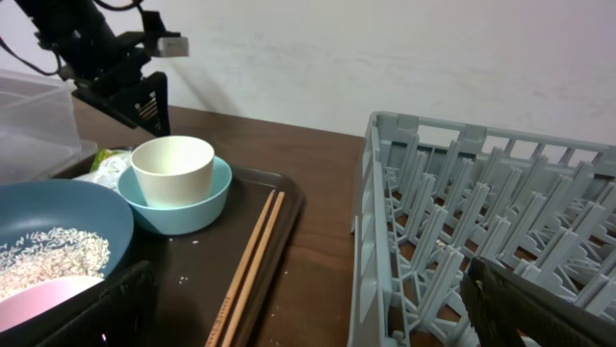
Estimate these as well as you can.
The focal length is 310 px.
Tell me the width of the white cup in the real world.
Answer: 6.5 cm
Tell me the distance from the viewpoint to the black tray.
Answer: 31.0 cm
